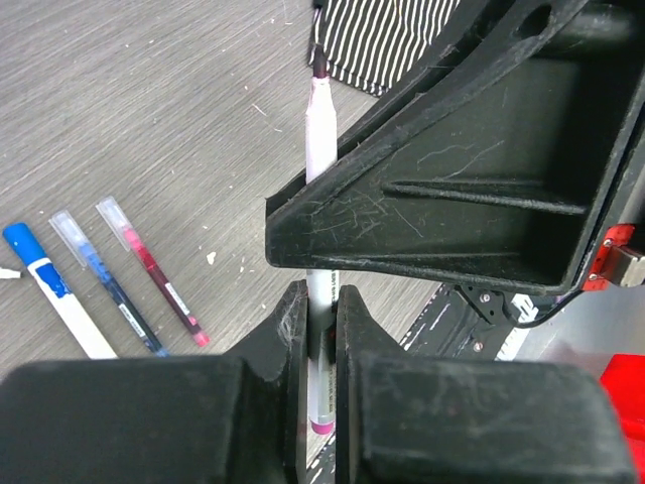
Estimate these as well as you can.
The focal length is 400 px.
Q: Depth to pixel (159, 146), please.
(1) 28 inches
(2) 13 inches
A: 2
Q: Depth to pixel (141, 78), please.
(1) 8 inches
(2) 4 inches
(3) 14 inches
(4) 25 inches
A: 3
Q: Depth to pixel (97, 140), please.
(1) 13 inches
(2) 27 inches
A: 1
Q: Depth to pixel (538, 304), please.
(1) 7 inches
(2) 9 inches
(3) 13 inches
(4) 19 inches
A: 4
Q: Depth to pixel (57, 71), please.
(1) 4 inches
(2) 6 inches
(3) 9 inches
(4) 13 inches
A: 4
